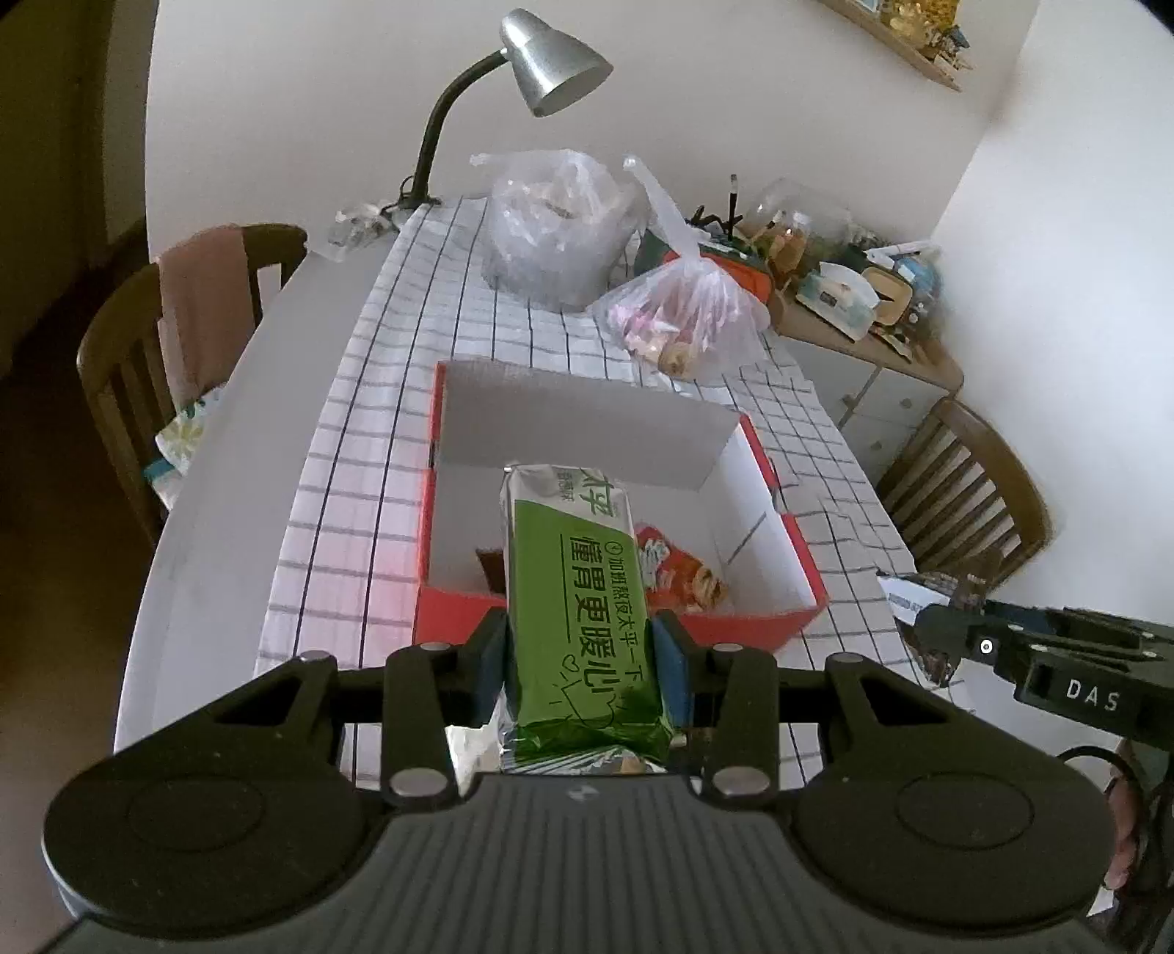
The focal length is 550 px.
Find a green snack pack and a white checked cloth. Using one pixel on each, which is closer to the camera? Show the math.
Green snack pack: at (585, 677), depth ≈ 12.4 cm
White checked cloth: at (344, 581), depth ≈ 38.3 cm
Depths: 12.4 < 38.3
Answer: green snack pack
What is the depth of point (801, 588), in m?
0.388
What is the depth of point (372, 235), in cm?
77.9
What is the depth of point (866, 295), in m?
0.968
